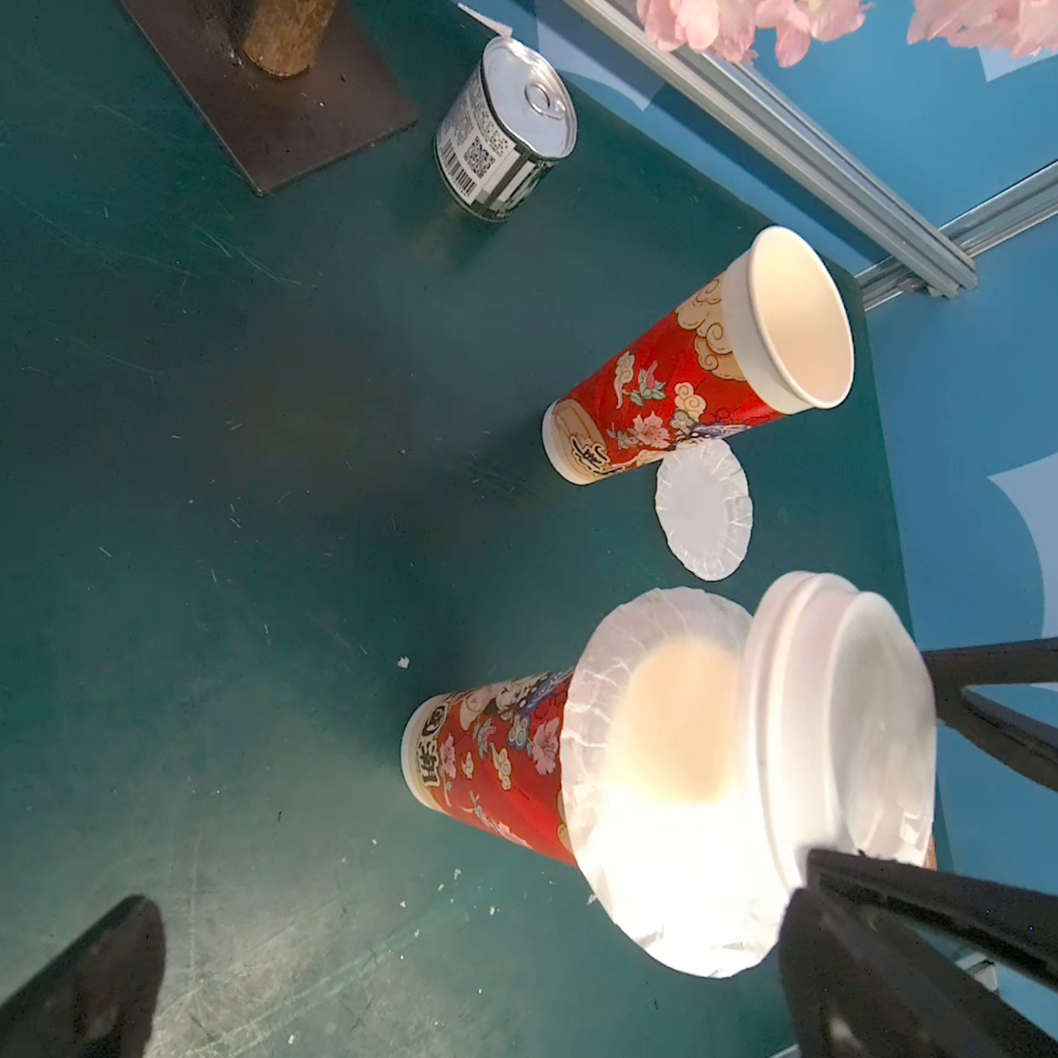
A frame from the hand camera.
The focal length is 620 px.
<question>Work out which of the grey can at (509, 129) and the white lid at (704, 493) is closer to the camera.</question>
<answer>grey can</answer>
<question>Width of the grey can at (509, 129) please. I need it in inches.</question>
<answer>2.8</answer>
